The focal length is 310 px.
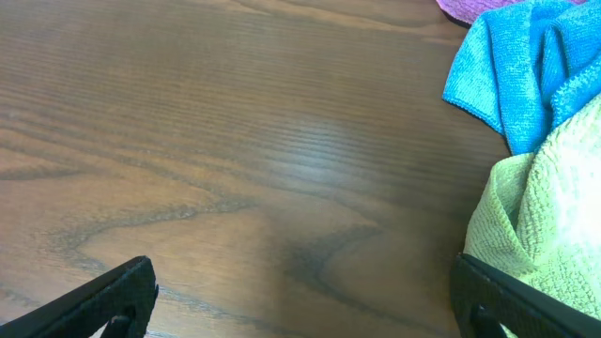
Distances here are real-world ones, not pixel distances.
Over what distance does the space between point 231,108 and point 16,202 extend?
0.146 metres

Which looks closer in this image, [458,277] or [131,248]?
[458,277]

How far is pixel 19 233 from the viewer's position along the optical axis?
0.177 metres

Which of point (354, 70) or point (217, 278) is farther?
point (354, 70)

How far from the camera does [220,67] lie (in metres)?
0.244

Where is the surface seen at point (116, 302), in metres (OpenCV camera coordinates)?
(-0.046, 0.034, 0.076)

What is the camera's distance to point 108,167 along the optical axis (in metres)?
0.199

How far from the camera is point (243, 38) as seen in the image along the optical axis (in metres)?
0.261

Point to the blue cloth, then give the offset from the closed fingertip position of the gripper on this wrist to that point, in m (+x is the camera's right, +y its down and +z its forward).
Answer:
(526, 65), offset (0.151, -0.102, 0.104)

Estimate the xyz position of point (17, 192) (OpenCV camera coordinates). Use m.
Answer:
(-0.175, 0.016, 0.189)

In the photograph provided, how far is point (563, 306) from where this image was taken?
0.206ft

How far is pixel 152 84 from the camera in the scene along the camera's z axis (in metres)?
0.233

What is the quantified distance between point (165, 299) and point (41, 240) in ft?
0.274

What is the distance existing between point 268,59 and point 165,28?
0.096 meters

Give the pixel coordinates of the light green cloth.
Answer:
[550, 221]

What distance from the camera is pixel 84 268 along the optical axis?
170 mm

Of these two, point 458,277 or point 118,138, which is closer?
point 458,277

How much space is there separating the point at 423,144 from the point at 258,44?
157 millimetres

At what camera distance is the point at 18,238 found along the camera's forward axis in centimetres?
17.6
